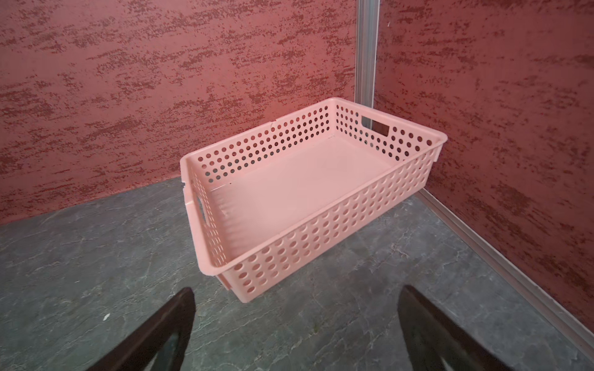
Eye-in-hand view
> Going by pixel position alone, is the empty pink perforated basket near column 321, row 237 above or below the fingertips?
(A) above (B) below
A
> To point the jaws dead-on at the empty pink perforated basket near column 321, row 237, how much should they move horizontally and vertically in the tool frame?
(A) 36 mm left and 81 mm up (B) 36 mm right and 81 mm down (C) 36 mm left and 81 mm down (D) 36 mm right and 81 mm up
B
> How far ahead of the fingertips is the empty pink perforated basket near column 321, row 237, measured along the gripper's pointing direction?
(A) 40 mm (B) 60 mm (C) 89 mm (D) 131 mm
D
